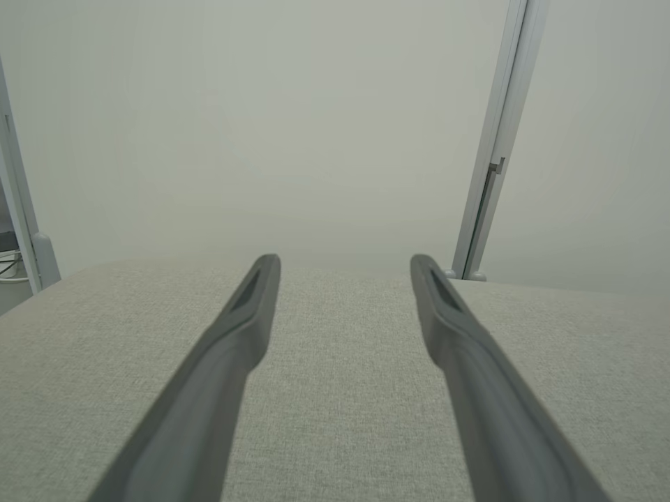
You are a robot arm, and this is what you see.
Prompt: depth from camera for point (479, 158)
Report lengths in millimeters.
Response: 678 mm

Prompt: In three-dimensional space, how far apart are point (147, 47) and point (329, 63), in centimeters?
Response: 35 cm

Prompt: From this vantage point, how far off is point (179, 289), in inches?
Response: 16 in

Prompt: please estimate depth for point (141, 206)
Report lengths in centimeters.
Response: 79 cm

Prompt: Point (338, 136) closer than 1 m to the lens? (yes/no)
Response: yes

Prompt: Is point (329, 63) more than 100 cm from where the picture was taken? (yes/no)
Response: no

